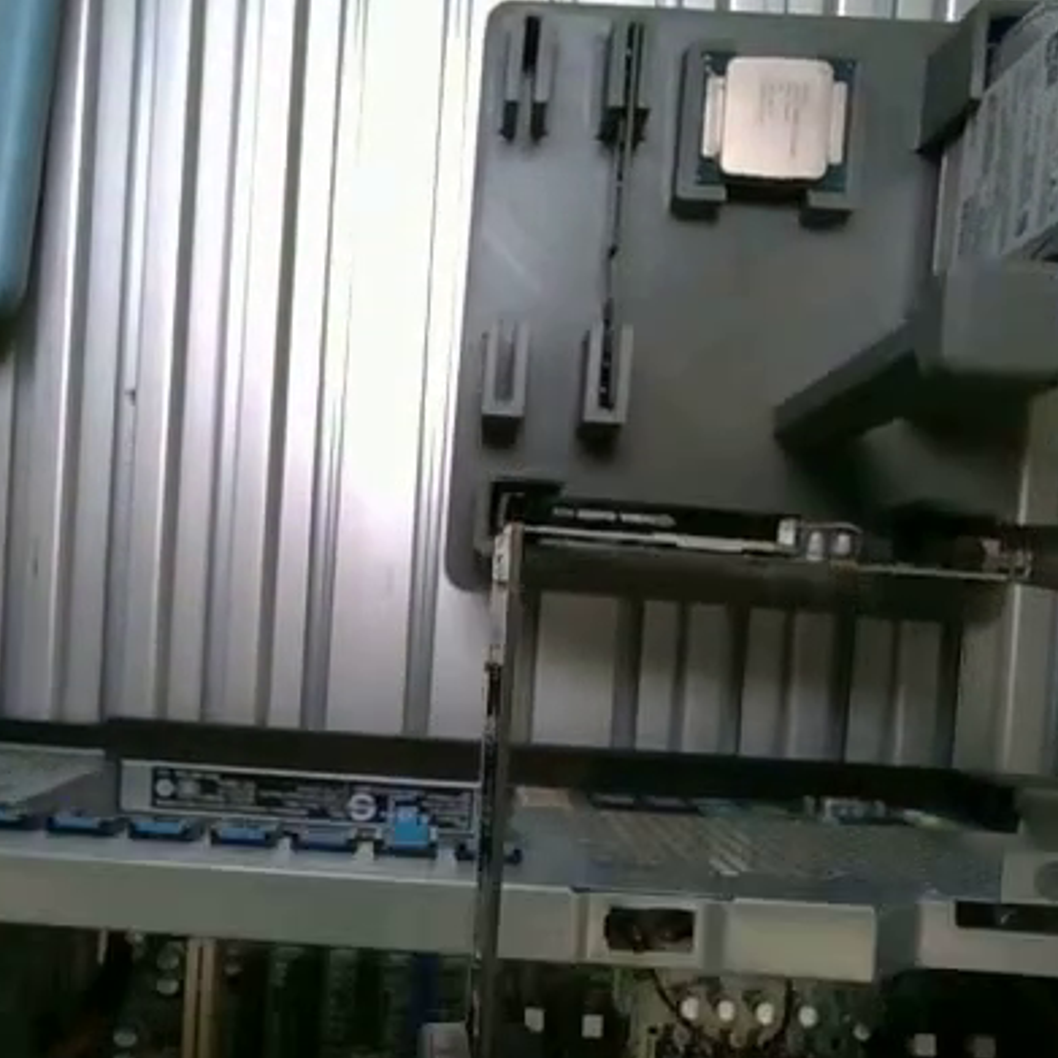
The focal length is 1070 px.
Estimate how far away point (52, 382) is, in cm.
41.2
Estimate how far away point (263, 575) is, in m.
0.41
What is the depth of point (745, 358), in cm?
39.2
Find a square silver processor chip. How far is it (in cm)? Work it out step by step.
Location: (777, 109)
Endpoints: (703, 114), (844, 124)
Span in the image = sqrt((844 - 703)**2 + (124 - 114)**2) = 141 px
Real span ~ 5.0 cm
Depth = focal length * real span / span in the image = 1070 * 5.0 / 141 = 37.9 cm
